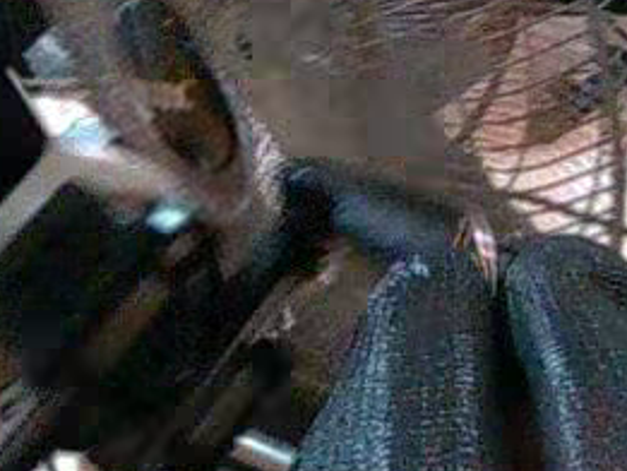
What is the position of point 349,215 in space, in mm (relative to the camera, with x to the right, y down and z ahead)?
(7, -4, 185)

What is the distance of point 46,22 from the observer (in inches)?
6.86

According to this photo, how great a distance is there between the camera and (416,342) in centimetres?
7.3

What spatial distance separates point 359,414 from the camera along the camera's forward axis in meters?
0.068

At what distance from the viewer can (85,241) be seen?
179 millimetres

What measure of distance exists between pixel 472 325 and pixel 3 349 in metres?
0.124

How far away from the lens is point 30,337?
0.171 m

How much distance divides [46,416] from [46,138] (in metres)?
0.047

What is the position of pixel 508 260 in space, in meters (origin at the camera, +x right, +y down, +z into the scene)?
(0.019, 0.002, 0.091)

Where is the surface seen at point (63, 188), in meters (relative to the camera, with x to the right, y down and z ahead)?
(-0.044, -0.009, 0.178)

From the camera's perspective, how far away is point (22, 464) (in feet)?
0.557

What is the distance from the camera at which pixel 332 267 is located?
0.629ft

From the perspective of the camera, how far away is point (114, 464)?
0.603 feet

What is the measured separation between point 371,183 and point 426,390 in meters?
0.127

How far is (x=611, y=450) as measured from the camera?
65 mm

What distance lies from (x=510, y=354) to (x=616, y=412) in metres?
0.012
